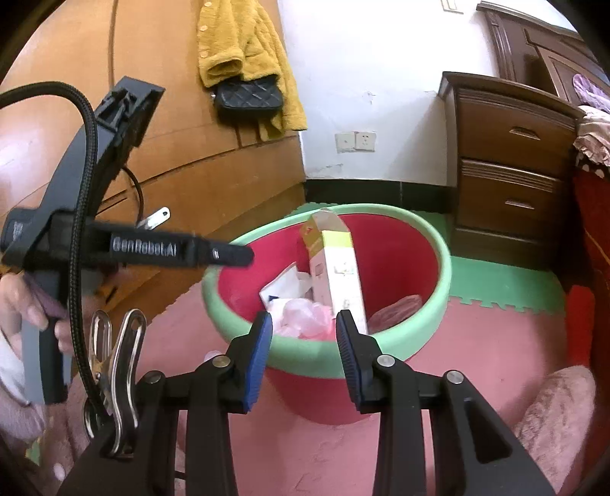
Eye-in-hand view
What's the distance to the tall yellow-and-white box at x=340, y=263 from the camera position? Reply in plain English.
About 27.2 centimetres.

Pixel x=333, y=354 and pixel x=477, y=137: which is further from the camera? Reply in plain English.
Pixel x=477, y=137 lies farther out.

Tell me the distance from the viewpoint to pixel x=155, y=247. Reply in plain English.
The camera is 9.9 centimetres from pixel x=155, y=247.

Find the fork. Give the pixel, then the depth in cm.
No fork in view, so I can't say.

